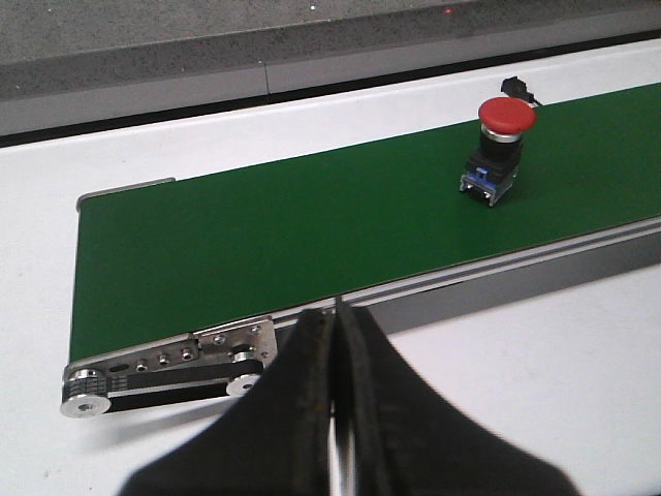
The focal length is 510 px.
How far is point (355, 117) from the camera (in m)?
0.605
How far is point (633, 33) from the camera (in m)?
0.705
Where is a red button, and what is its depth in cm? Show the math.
Location: (503, 114)
Edges: (479, 115), (535, 115)
Span in the image = 535 − 479 = 56 px
True span ≈ 3.7 cm
Distance = focal length × true span / span in the image = 510 × 3.7 / 56 = 33.7 cm
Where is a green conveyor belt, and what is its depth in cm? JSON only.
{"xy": [200, 252], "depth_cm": 37.9}
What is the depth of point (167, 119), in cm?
60.6
